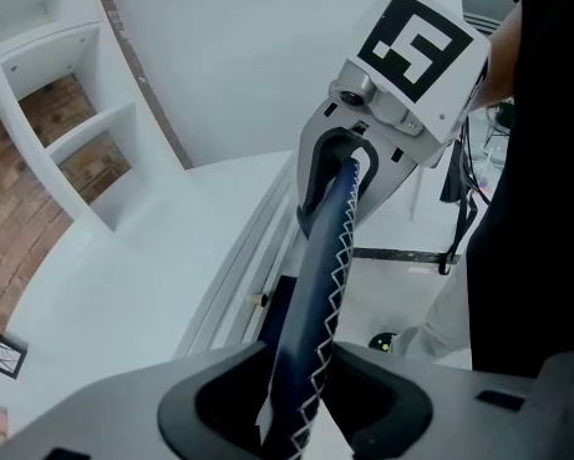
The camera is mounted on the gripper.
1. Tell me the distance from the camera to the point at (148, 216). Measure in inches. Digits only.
14.9
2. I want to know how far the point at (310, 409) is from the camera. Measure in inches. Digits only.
2.5
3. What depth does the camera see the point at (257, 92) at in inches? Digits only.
23.8
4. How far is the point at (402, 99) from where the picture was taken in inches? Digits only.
3.1
